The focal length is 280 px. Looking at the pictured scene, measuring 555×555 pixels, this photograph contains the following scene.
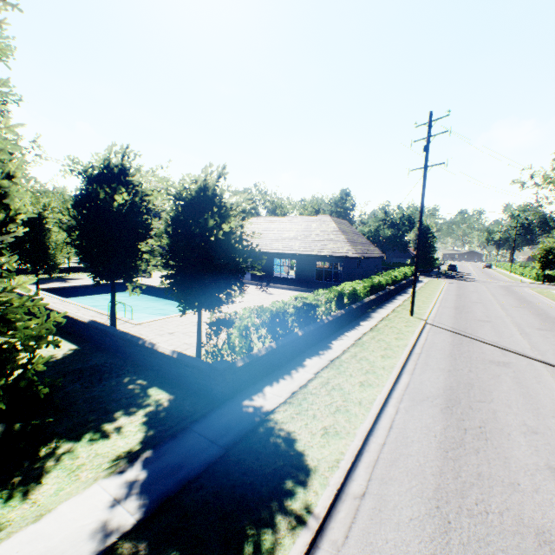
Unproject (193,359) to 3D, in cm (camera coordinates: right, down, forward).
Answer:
(-235, 230, 778)

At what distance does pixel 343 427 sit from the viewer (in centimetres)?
623

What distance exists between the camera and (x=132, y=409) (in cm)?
673

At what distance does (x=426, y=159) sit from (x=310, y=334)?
12765mm

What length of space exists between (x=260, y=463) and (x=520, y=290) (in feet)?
138

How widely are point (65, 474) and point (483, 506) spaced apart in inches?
277

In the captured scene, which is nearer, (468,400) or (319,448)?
(319,448)

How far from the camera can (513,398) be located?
8.00 m

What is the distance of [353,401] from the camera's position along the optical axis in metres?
7.32

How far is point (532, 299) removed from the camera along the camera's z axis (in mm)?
26891

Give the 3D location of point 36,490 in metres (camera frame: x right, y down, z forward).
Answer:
(-3.89, 3.44, 4.48)

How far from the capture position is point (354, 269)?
83.1ft

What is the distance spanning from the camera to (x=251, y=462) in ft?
16.7

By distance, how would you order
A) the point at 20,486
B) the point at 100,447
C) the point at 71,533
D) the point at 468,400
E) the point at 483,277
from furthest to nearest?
the point at 483,277
the point at 468,400
the point at 100,447
the point at 20,486
the point at 71,533

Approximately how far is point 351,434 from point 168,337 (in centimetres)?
862

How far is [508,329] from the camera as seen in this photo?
51.1 feet

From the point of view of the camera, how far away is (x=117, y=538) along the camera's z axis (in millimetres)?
3723

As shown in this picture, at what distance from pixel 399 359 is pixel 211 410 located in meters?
7.10

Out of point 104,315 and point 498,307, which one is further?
point 498,307

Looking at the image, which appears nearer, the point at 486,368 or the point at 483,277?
the point at 486,368

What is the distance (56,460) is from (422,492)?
6545 millimetres

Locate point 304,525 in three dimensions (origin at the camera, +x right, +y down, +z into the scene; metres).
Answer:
(0.39, 3.57, 3.98)

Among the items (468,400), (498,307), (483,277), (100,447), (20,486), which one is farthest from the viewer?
(483,277)
